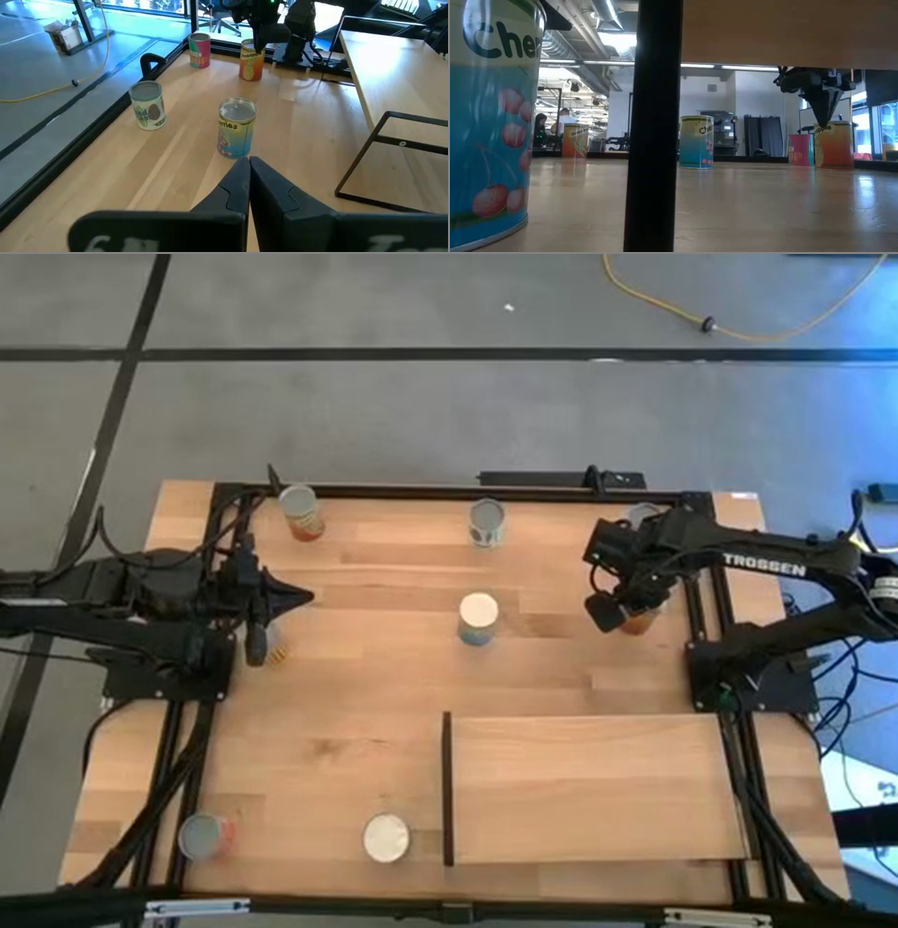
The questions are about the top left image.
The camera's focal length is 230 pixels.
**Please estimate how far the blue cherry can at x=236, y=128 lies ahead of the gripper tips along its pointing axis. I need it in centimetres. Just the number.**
26.7

